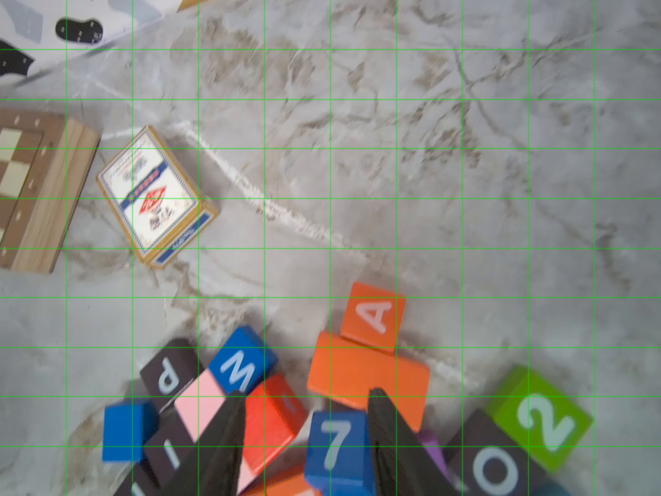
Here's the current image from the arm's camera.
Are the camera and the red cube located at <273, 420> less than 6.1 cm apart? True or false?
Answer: false
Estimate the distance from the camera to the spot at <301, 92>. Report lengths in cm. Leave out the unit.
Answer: 20.8
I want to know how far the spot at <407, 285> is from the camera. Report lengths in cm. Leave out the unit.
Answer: 17.0
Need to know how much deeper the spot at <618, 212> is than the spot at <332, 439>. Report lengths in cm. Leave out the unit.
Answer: 2.3
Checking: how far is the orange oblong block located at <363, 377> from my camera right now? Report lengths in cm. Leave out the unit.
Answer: 14.8
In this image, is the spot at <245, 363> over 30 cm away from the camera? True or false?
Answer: false
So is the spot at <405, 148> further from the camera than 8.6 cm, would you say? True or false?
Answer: true
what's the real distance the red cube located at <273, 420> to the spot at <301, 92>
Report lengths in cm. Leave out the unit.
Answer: 20.2
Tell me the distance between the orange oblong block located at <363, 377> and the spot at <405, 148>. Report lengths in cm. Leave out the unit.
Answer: 13.4
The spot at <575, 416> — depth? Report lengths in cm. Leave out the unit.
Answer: 13.4
